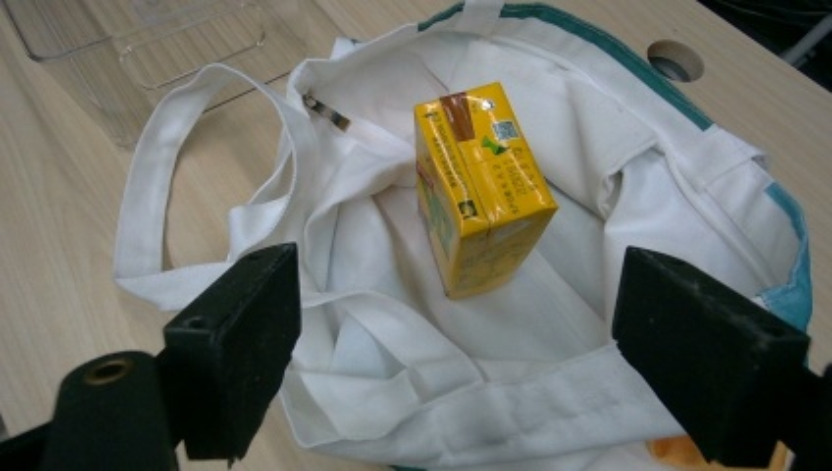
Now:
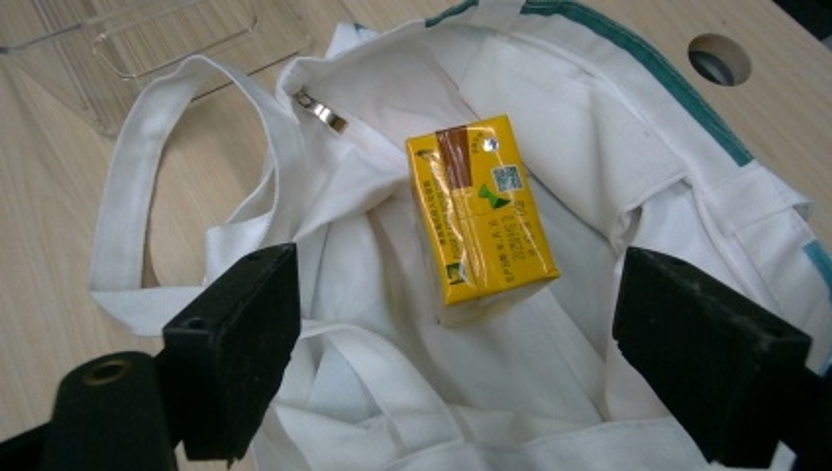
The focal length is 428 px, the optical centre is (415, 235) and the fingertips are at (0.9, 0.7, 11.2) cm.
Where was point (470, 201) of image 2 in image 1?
[474, 150]
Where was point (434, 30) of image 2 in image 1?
[424, 37]
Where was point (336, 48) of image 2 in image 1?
[339, 53]
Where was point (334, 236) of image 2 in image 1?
[344, 219]
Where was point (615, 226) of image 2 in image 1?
[600, 192]
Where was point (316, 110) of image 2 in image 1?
[322, 111]
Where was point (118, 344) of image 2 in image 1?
[141, 328]
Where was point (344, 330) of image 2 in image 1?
[362, 295]
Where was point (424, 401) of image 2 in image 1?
[444, 350]
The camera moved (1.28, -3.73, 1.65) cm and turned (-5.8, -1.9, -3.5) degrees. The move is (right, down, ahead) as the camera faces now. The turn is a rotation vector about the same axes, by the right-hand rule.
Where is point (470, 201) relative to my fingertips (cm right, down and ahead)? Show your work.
In image 1: (474, 150)
Lens distortion: small
With the camera's turn undone = (474, 150) rotated by (5.8, 1.9, 3.5) degrees = (497, 108)
Parallax in y = 108 - 201 = -93 px
Pixels from centre = 108 - 235 = -127 px
Depth = (focal length · move down - pixels from centre · move ahead) / parallax = (428 · (-3.73) - (-127) · 1.65) / (-93) = (-1596.44 - (-209.55)) / (-93) = -1386.89 / (-93) = 14.9 cm
Right of the camera = (x - centre x) · depth / focal length = (470 - 415) · 14.9 / 428 = 1.9 cm
Down from the camera = (y - centre y) · depth / focal length = (201 - 235) · 14.9 / 428 = -1.2 cm
From the fingertips = (right, down, depth) - fingertips = (1.9, -1.2, 14.9) - (0.9, 0.7, 11.2) = (1.0, -1.9, 3.7) cm
Between the fingers? no
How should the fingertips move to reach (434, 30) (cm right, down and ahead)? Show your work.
In image 1: (424, 37)
Lens distortion: small
With the camera's turn undone = (424, 37) rotated by (5.8, 1.9, 3.5) degrees = (453, -17)
Parallax in y = -17 - 30 = -47 px
Pixels from centre = -17 - 235 = -252 px
Depth = (focal length · move down - pixels from centre · move ahead) / parallax = (428 · (-3.73) - (-252) · 1.65) / (-47) = (-1596.44 - (-415.8)) / (-47) = -1180.64 / (-47) = 25.1 cm
Right of the camera = (x - centre x) · depth / focal length = (434 - 415) · 25.1 / 428 = 1.1 cm
Down from the camera = (y - centre y) · depth / focal length = (30 - 235) · 25.1 / 428 = -12.0 cm
From the fingertips = (right, down, depth) - fingertips = (1.1, -12.0, 25.1) - (0.9, 0.7, 11.2) = (0.2, -12.7, 13.9) cm
Between the fingers? no
